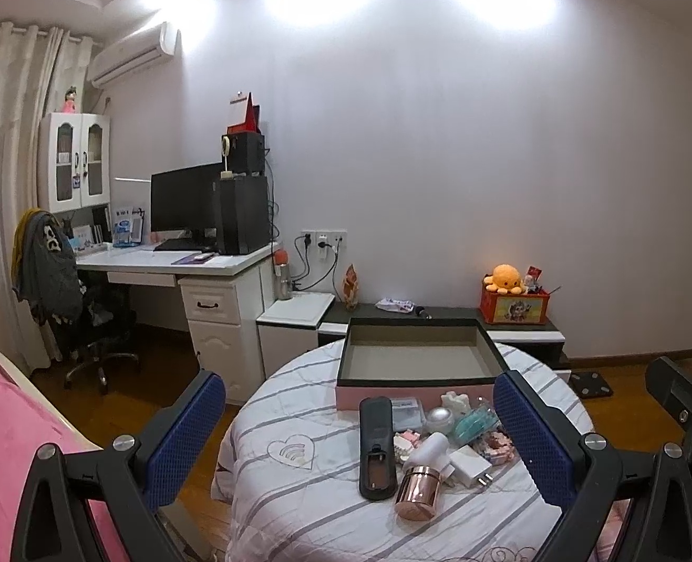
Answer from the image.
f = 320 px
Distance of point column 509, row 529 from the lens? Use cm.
24.1 cm
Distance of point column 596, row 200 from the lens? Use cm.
138.2 cm
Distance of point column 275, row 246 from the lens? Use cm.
171.7 cm
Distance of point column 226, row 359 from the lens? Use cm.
142.8 cm
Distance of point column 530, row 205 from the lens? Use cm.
148.0 cm
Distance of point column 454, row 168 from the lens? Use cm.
151.0 cm
